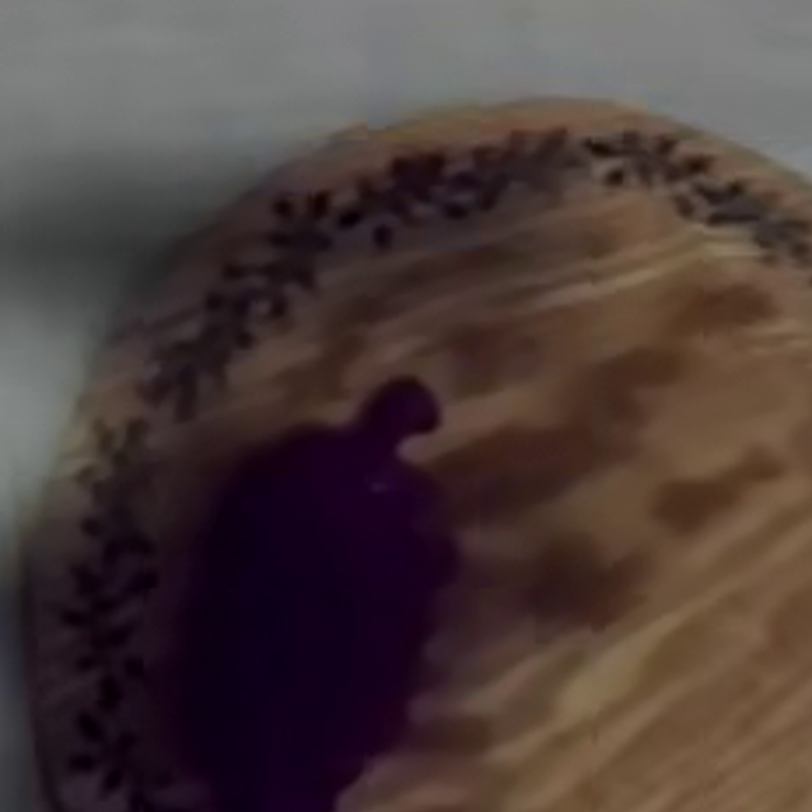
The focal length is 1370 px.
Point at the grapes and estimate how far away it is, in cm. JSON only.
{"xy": [309, 645], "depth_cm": 31.8}
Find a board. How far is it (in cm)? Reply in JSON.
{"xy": [736, 635], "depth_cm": 38.8}
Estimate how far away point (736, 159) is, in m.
0.39
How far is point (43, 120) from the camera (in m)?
0.35
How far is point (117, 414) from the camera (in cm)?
34.9
